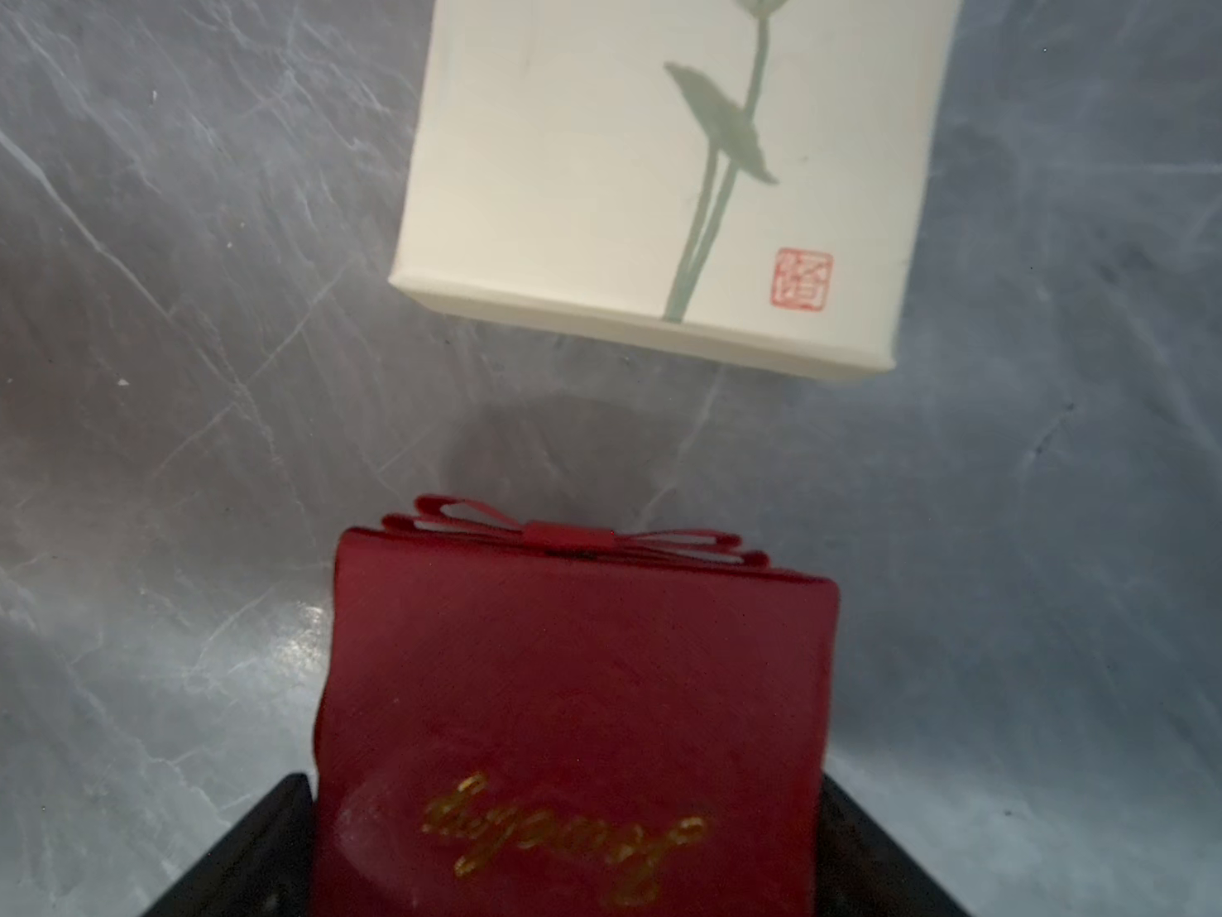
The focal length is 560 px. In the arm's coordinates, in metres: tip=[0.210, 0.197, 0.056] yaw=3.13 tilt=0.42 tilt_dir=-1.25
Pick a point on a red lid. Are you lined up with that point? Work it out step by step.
Red lid: at (567, 732)
Going straight down, the gripper lands at: (557, 802)
Gap right in the image ≈ 0.002 m
Gap up in the image ≈ 0.015 m
Image right, in the arm's axes = (cos(yaw), sin(yaw)) = (cos(3.13), sin(3.13)) = (-1.000, 0.012)
Image up, in the arm's axes = (-sin(yaw), cos(yaw)) = (-0.012, -1.000)
Move = gap right · image right + gap up · image up = 0.002 · (-1.000, 0.012) + 0.015 · (-0.012, -1.000) = (-0.002, -0.015) m
Goal = tip + move = (0.210, 0.197) + (-0.002, -0.015) = (0.208, 0.182) m
Length of the move = √((-0.002)² + (-0.015)²) = 0.015 m
Lined up (within 0.02 m)? 0.015 < 0.02, so yes
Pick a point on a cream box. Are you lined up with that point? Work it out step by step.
Cream box: at (654, 171)
Going straight down, the gripper lands at: (557, 802)
Gap right in the image ≈ 0.015 m
Gap up in the image ≈ 0.099 m
Image right, in the arm's axes = (cos(yaw), sin(yaw)) = (cos(3.13), sin(3.13)) = (-1.000, 0.012)
Image up, in the arm's axes = (-sin(yaw), cos(yaw)) = (-0.012, -1.000)
Move = gap right · image right + gap up · image up = 0.015 · (-1.000, 0.012) + 0.099 · (-0.012, -1.000) = (-0.016, -0.099) m
Goal = tip + move = (0.210, 0.197) + (-0.016, -0.099) = (0.194, 0.098) m
Length of the move = √((-0.016)² + (-0.099)²) = 0.100 m
Lined up (within 0.02 m)? 0.100 ≥ 0.02, so no
